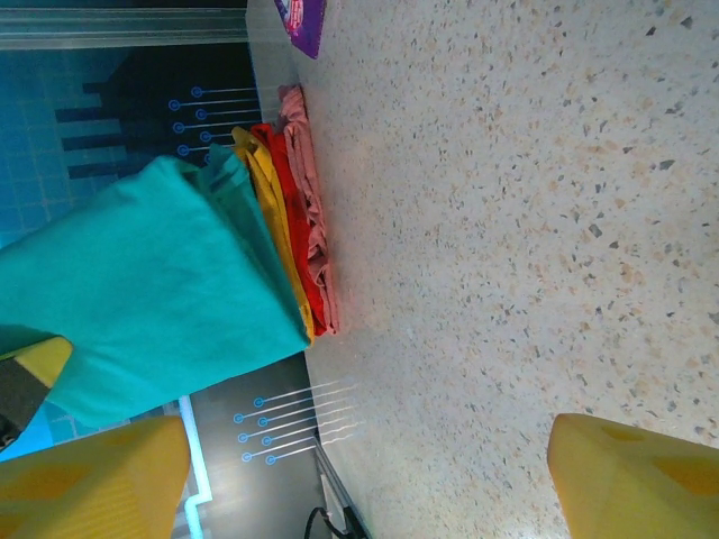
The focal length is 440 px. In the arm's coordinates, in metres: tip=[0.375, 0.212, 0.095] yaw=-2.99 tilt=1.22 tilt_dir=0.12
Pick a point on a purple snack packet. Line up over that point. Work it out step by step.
Purple snack packet: at (300, 33)
Spot straight below the gripper: (661, 352)
Gap right in the image ≈ -0.324 m
Gap up in the image ≈ 0.099 m
Image right, in the arm's axes = (cos(yaw), sin(yaw)) = (cos(-2.99), sin(-2.99)) = (-0.989, -0.151)
Image up, in the arm's axes = (-sin(yaw), cos(yaw)) = (0.151, -0.989)
Move = gap right * image right + gap up * image up = -0.324 * (-0.989, -0.151) + 0.099 * (0.151, -0.989) = (0.335, -0.049) m
Target = tip + move = (0.375, 0.212) + (0.335, -0.049) = (0.710, 0.163) m
Distance to move = sqrt(0.335^2 + (-0.049)^2) = 0.339 m
Lined up to begin with (within 0.02 m)? 0.339 >= 0.02, so no
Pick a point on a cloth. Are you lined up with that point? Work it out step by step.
Cloth: at (293, 115)
Spot straight below the gripper: (661, 352)
Gap right in the image ≈ -0.376 m
Gap up in the image ≈ 0.033 m
Image right, in the arm's axes = (cos(yaw), sin(yaw)) = (cos(-2.99), sin(-2.99)) = (-0.989, -0.151)
Image up, in the arm's axes = (-sin(yaw), cos(yaw)) = (0.151, -0.989)
Move = gap right * image right + gap up * image up = -0.376 * (-0.989, -0.151) + 0.033 * (0.151, -0.989) = (0.377, 0.024) m
Target = tip + move = (0.375, 0.212) + (0.377, 0.024) = (0.752, 0.236) m
Distance to move = sqrt(0.377^2 + 0.024^2) = 0.378 m
Lined up (within 0.02 m)? 0.378 >= 0.02, so no
